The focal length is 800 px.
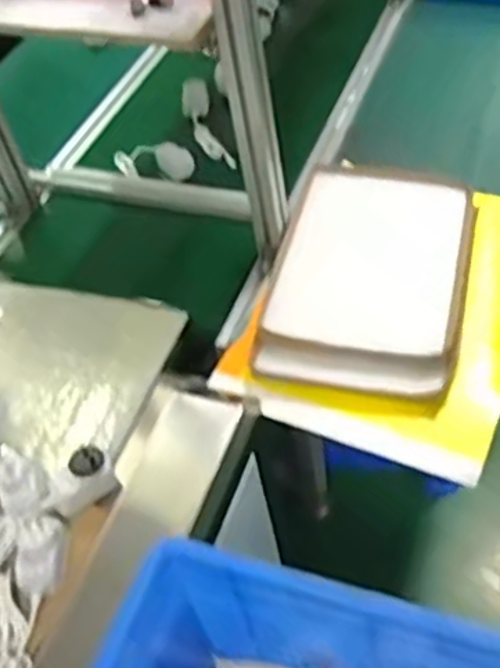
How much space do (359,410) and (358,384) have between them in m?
0.032

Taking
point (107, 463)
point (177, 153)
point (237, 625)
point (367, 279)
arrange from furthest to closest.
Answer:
point (177, 153)
point (367, 279)
point (107, 463)
point (237, 625)

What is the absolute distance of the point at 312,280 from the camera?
1.092m

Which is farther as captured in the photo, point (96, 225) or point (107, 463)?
point (96, 225)

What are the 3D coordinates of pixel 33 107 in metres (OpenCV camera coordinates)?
(-0.401, -0.422, 1.491)

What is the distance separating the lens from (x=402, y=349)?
3.271 ft

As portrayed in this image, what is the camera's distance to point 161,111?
1.435 metres

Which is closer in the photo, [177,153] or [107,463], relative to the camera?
[107,463]

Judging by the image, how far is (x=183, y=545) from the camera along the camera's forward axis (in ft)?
2.422

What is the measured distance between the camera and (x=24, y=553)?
83.9 centimetres

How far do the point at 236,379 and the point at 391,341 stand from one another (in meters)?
0.202

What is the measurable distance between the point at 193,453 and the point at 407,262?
790 mm

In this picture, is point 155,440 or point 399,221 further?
point 155,440

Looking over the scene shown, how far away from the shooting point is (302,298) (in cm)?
107.0

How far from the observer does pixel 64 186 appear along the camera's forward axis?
131.1cm

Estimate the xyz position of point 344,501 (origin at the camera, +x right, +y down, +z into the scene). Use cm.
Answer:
(20.4, 35.5, 173.6)

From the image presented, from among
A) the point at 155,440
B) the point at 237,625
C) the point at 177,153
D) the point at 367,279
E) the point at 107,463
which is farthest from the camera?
the point at 155,440

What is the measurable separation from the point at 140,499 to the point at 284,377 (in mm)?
776

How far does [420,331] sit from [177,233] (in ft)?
1.921

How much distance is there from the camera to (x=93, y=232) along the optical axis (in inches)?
56.60

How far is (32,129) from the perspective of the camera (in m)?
1.503

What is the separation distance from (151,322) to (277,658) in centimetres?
45.1

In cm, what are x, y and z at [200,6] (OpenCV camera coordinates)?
(-5.7, -37.3, 88.9)
